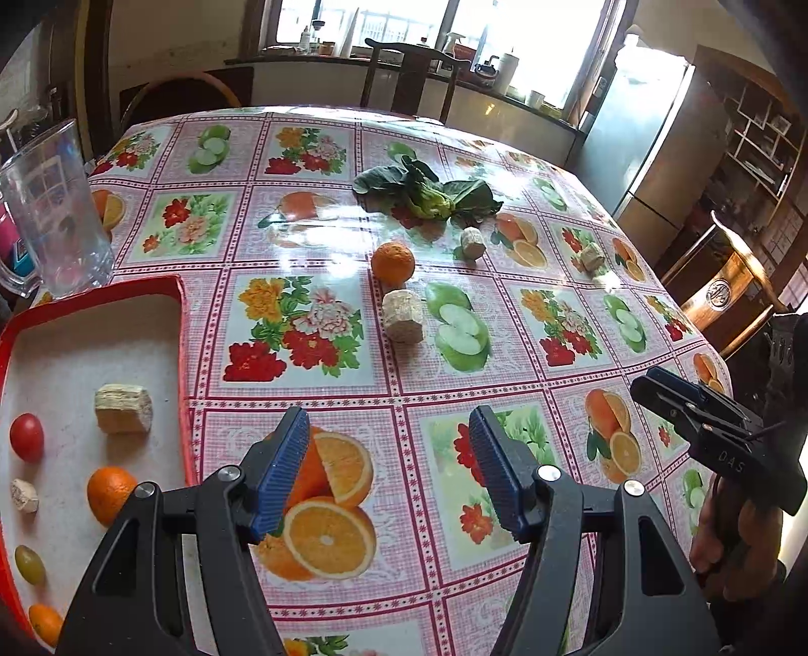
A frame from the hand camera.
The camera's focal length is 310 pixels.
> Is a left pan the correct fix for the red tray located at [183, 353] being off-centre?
yes
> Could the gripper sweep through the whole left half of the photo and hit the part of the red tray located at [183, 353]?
yes
